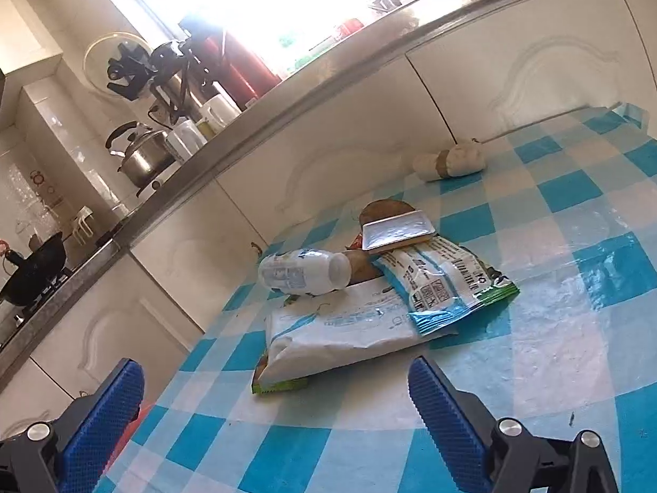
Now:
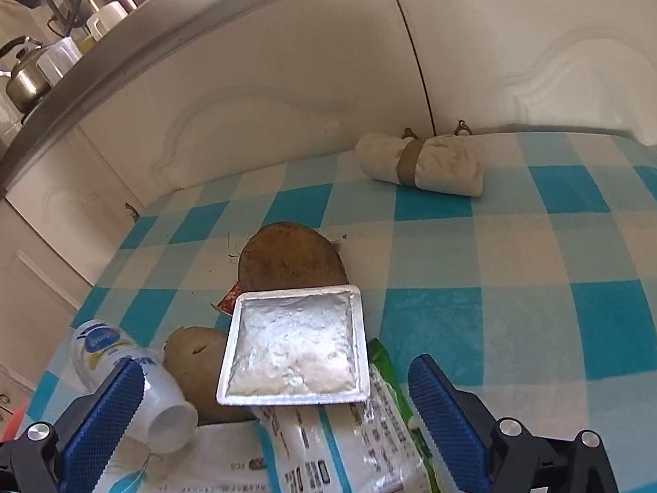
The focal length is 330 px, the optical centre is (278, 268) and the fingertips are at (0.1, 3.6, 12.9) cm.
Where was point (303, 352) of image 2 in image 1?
[401, 230]
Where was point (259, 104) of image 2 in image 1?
[348, 154]
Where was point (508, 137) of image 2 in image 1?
[502, 138]
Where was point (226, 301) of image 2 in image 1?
[355, 243]
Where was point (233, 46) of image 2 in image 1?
[325, 119]
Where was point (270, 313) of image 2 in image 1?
[381, 227]
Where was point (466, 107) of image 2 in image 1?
[474, 129]
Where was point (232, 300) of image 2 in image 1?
[358, 239]
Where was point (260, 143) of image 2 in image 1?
[353, 180]
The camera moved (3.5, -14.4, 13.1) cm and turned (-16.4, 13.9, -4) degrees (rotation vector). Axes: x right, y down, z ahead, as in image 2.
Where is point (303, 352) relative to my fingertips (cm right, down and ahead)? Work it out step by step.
Same point in image 1: (401, 230)
Lens distortion: small
With the camera's turn undone = (401, 230) rotated by (16.4, -13.9, 4) degrees = (327, 140)
Disparity in y = 140 − 352 = -212 px
Pixels from centre = 140 − 268 = -128 px
Depth = (focal length × move down − pixels from centre × move ahead) / disparity = (330 × (-14.4) − (-128) × 13.1) / (-212) = (-4752 − (-1676.8)) / (-212) = -3075.2 / (-212) = 14.5 cm
Right of the camera = (x − centre x) × depth / focal length = (303 − 278) × 14.5 / 330 = 1.1 cm
Down from the camera = (y − centre y) × depth / focal length = (352 − 268) × 14.5 / 330 = 3.7 cm
Offset = (right, down, depth) − fingertips = (1.1, 3.7, 14.5) − (0.1, 3.6, 12.9) = (1.0, 0.1, 1.6) cm
Between the fingers? maybe
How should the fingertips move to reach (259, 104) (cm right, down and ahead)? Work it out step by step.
Same point in image 1: (348, 154)
Lens distortion: large, but it mostly cancels out here
With the camera's turn undone = (348, 154) rotated by (16.4, -13.9, 4) degrees = (283, 41)
Disparity in y = 41 − 104 = -63 px
Pixels from centre = 41 − 268 = -227 px
Depth = (focal length × move down − pixels from centre × move ahead) / disparity = (330 × (-14.4) − (-227) × 13.1) / (-63) = (-4752 − (-2973.7)) / (-63) = -1778.3 / (-63) = 28.2 cm
Right of the camera ≈ -1.8 cm
Down from the camera ≈ -15.4 cm
Offset = (right, down, depth) − fingertips = (-1.8, -15.4, 28.2) − (0.1, 3.6, 12.9) = (-1.9, -19.0, 15.3) cm
Between the fingers? no
